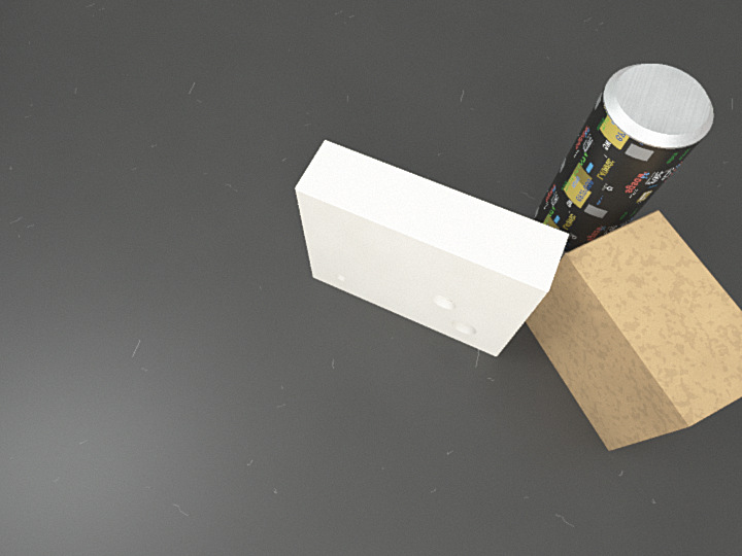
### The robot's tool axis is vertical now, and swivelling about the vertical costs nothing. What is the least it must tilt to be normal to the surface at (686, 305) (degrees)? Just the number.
0

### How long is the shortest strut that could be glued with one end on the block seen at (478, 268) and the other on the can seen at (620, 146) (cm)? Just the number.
4.9

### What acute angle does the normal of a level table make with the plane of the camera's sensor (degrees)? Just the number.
65

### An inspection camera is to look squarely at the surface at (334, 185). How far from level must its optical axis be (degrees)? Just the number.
90

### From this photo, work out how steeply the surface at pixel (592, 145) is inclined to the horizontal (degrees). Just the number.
90

